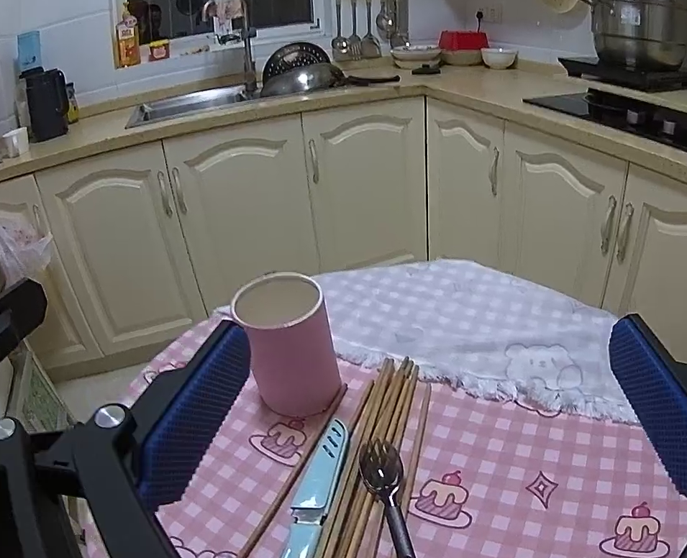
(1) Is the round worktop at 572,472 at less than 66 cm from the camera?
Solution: Yes
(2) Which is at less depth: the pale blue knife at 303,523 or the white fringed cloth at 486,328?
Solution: The pale blue knife
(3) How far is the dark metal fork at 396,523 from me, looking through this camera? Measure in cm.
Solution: About 29.7 cm
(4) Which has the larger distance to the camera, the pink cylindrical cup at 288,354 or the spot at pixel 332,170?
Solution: The spot at pixel 332,170
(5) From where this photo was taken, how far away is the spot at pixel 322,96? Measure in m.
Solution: About 1.278 m
